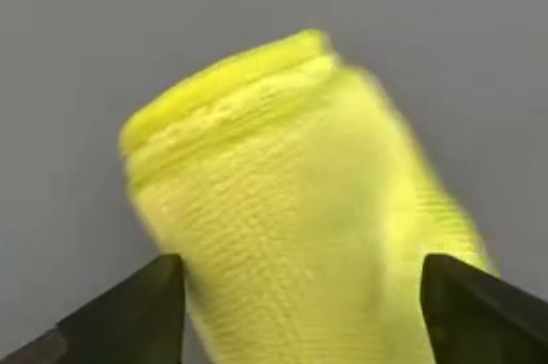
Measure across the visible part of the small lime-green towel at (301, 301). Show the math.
Real size ≈ 5.8 cm
Edge pixels: (206, 345), (470, 223)
Size in pixels = sqrt((470 - 206)^2 + (345 - 223)^2) = 291 px
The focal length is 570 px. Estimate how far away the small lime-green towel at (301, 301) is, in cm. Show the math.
Distance = focal length * real size / size in pixels = 570 * 5.8 / 291 = 11.4 cm
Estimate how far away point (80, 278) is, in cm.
13.5
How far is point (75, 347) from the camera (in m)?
0.070
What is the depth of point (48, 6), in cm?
12.8
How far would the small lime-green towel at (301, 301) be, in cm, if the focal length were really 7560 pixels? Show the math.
Distance = focal length * real size / size in pixels = 7560 * 5.8 / 291 = 150.7 cm
